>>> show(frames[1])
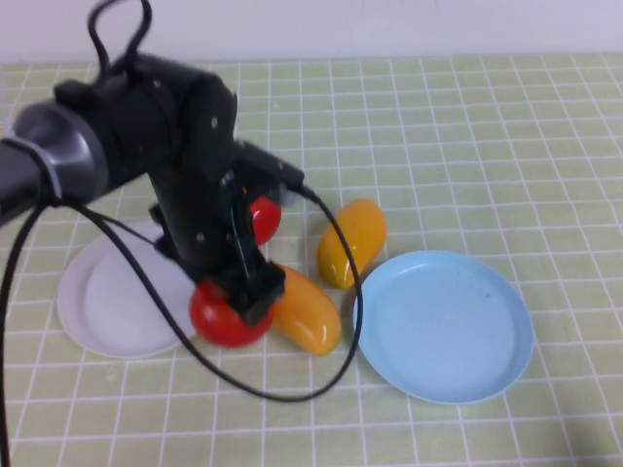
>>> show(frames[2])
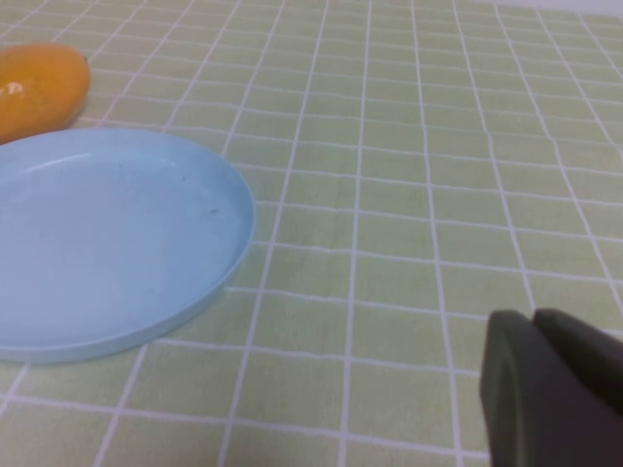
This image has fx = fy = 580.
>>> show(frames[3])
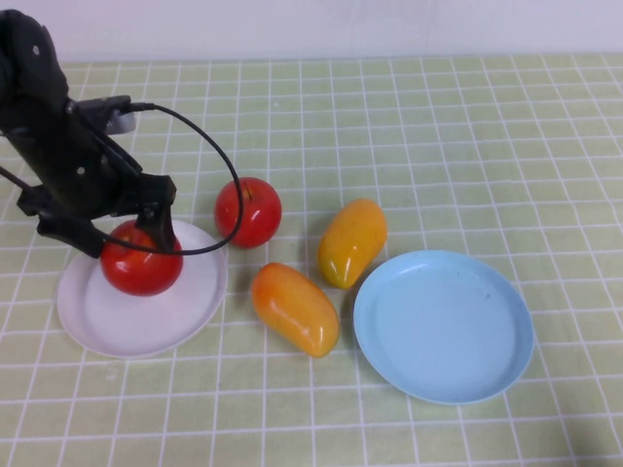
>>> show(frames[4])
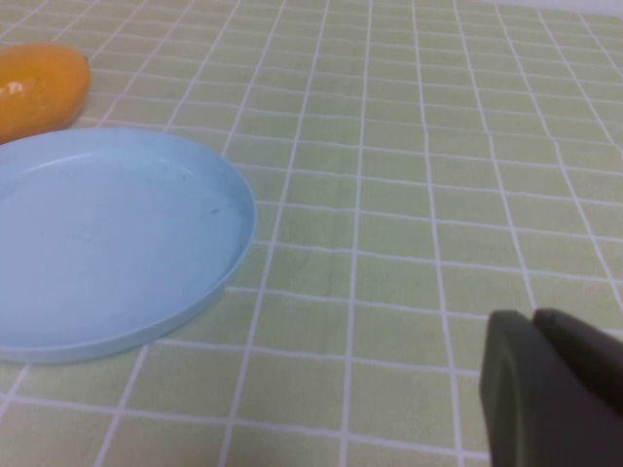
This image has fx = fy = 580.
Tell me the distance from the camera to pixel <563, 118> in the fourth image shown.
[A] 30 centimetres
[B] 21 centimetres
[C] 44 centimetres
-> [C] 44 centimetres
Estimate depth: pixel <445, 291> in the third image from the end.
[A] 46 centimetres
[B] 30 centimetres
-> [B] 30 centimetres
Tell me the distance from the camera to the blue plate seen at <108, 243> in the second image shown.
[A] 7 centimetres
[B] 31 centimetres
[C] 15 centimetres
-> [B] 31 centimetres
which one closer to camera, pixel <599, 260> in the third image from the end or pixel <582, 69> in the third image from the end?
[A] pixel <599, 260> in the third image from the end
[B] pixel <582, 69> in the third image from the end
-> [A] pixel <599, 260> in the third image from the end
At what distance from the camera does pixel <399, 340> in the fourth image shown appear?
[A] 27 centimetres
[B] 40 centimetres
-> [A] 27 centimetres
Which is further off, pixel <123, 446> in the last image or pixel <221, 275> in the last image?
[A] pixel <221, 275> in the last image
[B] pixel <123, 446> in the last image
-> [A] pixel <221, 275> in the last image
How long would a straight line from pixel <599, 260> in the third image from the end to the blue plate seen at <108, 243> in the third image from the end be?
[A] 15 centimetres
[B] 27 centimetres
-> [B] 27 centimetres
